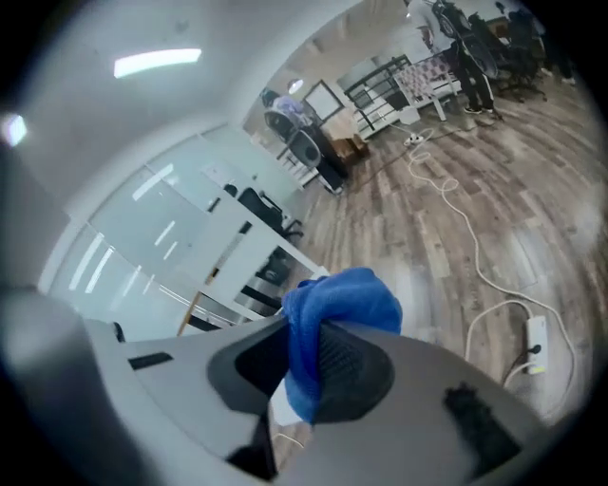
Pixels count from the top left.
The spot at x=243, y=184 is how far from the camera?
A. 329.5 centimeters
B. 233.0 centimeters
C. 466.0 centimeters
B

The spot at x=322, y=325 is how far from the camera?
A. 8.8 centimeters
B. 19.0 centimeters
A

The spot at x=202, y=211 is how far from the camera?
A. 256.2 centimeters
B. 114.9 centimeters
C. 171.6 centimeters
C

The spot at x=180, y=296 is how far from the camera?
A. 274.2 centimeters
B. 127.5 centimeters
B

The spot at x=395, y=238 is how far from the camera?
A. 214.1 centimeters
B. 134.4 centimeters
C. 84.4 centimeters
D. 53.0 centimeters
C

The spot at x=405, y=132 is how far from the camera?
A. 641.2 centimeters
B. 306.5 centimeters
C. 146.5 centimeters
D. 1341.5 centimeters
C

